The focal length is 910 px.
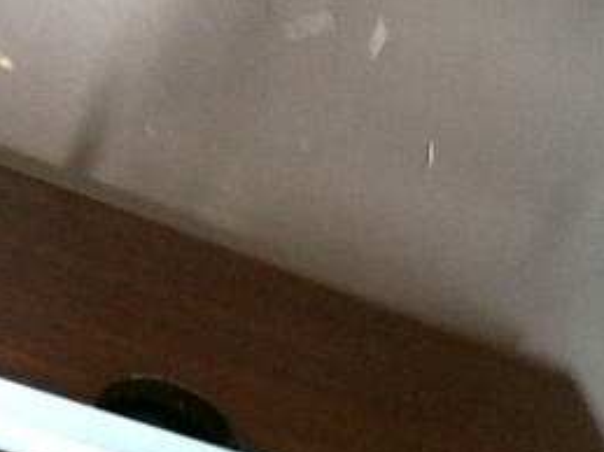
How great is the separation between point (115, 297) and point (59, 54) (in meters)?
0.086

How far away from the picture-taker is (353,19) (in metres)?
0.294

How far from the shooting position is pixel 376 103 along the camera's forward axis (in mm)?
309

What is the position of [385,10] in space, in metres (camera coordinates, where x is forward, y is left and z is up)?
(0.294, -0.027, 0.070)

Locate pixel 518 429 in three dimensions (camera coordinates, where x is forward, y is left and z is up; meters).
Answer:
(0.302, -0.070, -0.066)

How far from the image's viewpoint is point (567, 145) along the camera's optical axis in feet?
1.062

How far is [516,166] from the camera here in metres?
0.326

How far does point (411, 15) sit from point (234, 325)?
115 mm

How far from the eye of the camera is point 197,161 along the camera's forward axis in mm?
314

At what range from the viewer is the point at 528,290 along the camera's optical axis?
352 mm

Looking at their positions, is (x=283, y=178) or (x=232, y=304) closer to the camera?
(x=232, y=304)

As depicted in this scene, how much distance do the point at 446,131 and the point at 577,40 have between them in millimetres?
51

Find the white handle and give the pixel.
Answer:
(136, 450)

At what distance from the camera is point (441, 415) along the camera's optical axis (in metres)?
0.287

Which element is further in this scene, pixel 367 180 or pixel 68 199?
pixel 367 180

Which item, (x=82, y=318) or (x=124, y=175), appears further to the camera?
(x=124, y=175)

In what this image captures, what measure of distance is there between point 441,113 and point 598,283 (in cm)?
9.7

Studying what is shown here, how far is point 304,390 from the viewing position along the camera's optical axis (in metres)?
0.266
